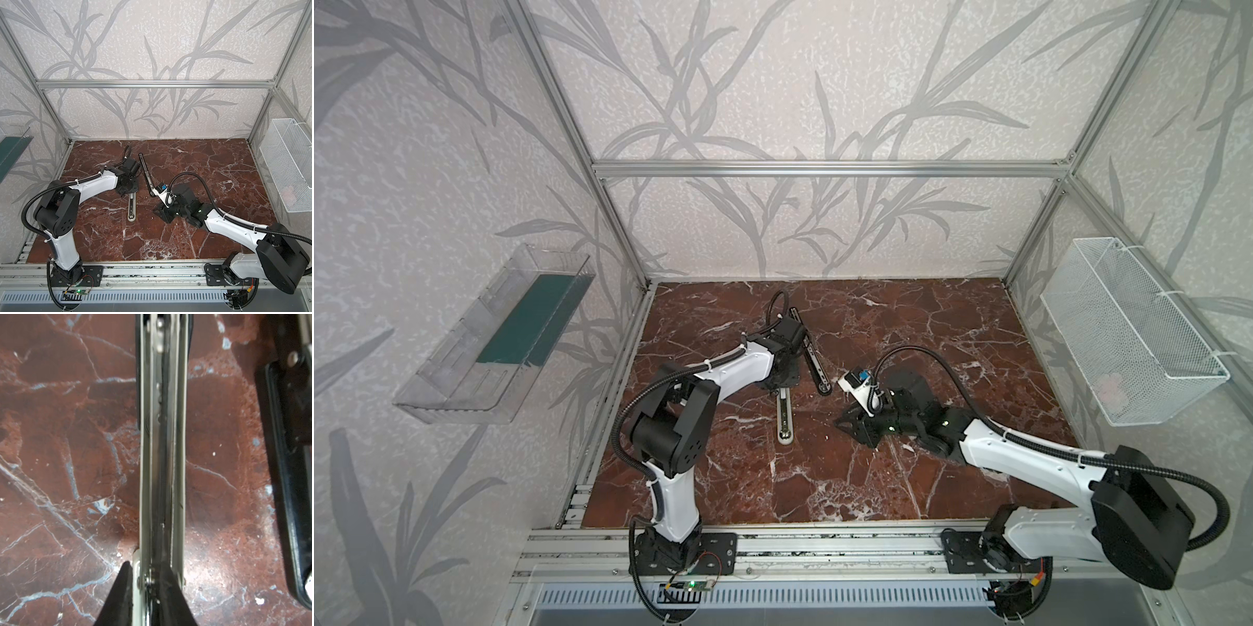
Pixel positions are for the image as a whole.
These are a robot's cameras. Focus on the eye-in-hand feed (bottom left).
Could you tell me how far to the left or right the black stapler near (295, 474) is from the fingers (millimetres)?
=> 90mm right
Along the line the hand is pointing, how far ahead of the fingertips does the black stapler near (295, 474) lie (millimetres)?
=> 33mm
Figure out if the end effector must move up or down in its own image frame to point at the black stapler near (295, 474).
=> Up
